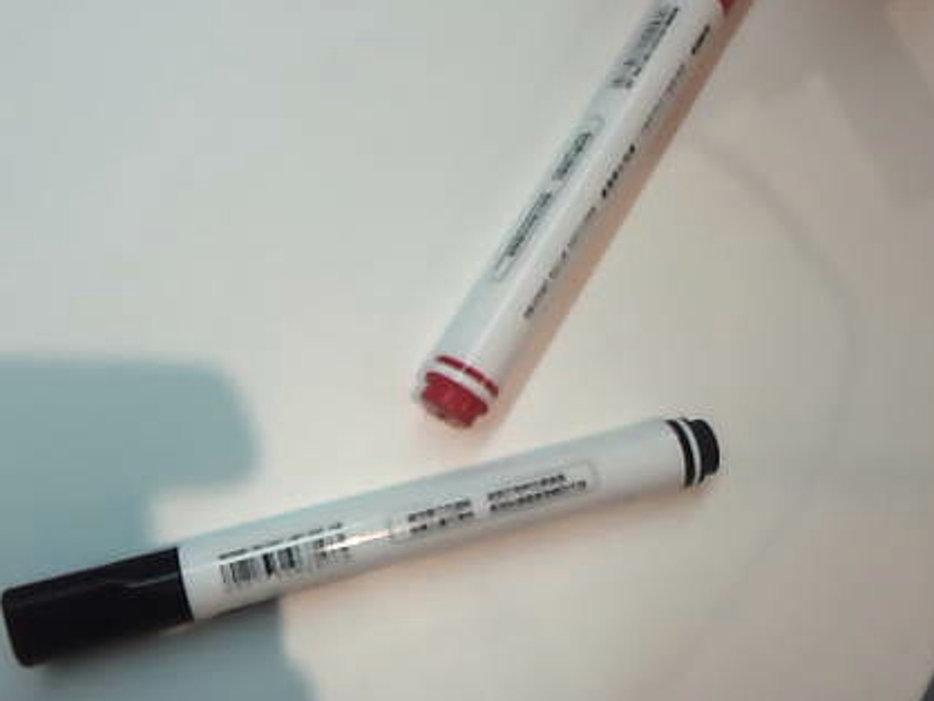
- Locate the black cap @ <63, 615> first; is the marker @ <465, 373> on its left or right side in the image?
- right
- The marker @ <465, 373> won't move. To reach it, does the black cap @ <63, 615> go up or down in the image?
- up
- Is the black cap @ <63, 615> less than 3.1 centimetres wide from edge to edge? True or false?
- true
